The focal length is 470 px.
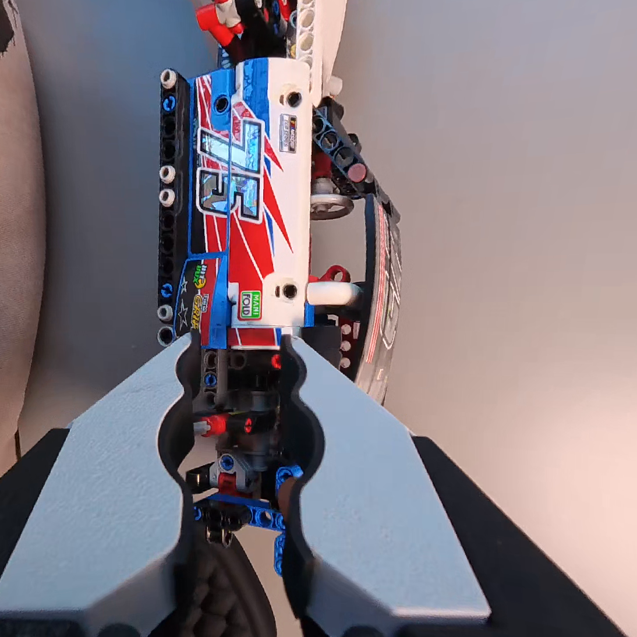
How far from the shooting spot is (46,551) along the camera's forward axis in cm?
6.0

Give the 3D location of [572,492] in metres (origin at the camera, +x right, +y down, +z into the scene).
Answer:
(0.135, 0.097, 0.269)

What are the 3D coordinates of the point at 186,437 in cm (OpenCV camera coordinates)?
(-3.0, 2.7, 9.8)

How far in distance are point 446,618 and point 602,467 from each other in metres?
0.251

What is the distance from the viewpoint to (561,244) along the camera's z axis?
27.9 centimetres

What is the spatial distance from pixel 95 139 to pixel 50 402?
166 millimetres

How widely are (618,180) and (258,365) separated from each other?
22.4cm

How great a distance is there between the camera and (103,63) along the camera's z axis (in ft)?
0.947

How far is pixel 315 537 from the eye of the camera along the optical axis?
0.229 feet

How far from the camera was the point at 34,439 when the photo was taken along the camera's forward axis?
27.2 centimetres

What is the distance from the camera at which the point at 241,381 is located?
0.540ft

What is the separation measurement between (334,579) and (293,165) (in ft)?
0.443

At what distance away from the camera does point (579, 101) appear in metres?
0.284

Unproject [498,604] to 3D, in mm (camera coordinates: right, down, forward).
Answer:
(24, 39, 64)

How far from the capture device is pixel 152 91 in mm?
287

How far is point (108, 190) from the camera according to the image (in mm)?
284
